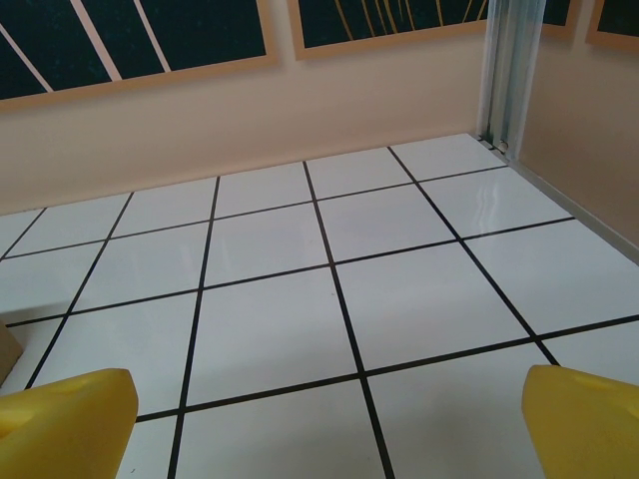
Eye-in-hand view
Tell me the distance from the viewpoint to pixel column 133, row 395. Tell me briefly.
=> 94mm from the camera.
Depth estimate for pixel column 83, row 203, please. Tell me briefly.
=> Somewhere near 443mm.
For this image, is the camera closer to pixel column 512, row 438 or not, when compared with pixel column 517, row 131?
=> yes
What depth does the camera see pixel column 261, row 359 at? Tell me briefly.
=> Roughly 233mm from the viewpoint.
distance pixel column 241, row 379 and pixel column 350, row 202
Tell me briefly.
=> About 201mm.
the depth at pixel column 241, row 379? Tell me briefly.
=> Somewhere near 223mm.
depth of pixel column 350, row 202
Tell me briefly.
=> It's 369mm away.
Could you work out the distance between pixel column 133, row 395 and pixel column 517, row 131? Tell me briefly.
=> roughly 492mm
